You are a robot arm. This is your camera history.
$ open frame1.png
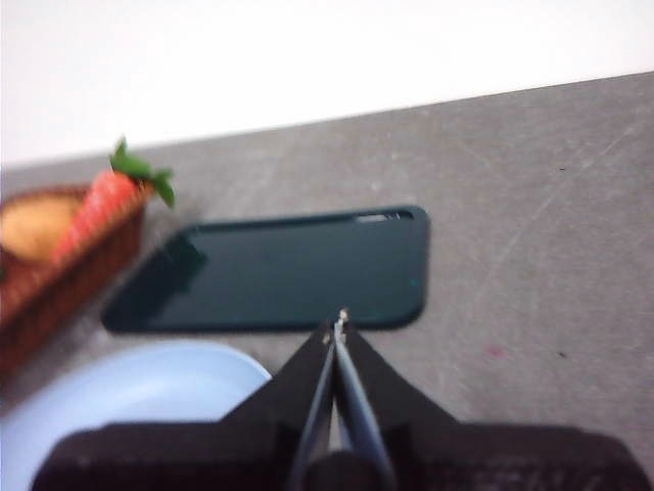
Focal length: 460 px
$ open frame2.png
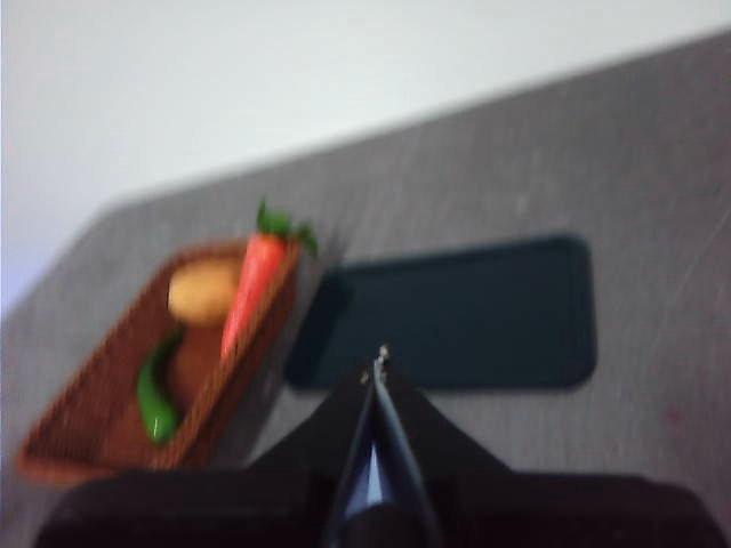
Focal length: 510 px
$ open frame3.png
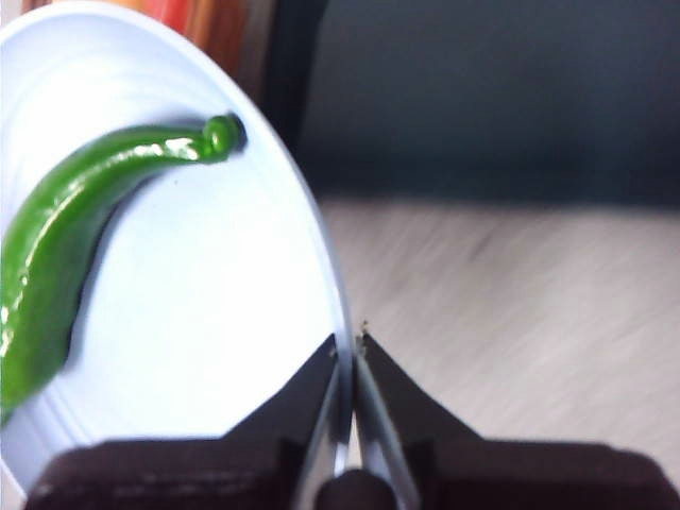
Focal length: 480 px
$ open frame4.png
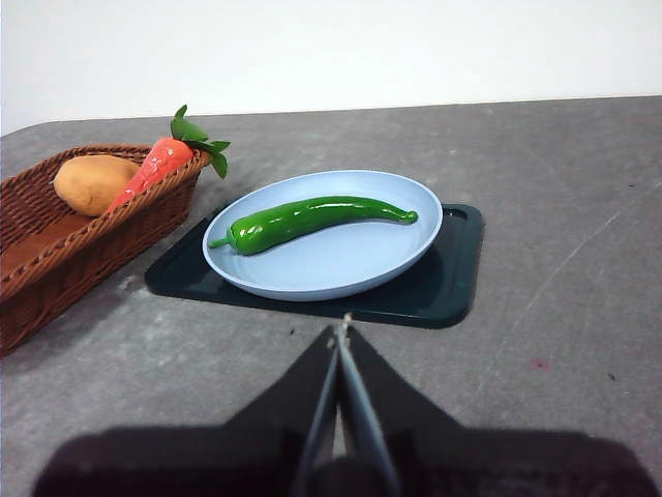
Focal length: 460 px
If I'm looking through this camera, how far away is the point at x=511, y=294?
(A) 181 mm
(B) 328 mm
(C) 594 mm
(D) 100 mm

(B) 328 mm

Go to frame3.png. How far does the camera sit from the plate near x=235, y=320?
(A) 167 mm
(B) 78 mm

(A) 167 mm

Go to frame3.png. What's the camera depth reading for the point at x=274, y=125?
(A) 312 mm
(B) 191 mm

(A) 312 mm

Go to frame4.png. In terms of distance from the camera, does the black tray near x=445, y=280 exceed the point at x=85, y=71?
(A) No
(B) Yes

(A) No

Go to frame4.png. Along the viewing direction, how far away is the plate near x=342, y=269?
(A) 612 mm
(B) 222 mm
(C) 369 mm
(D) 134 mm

(C) 369 mm

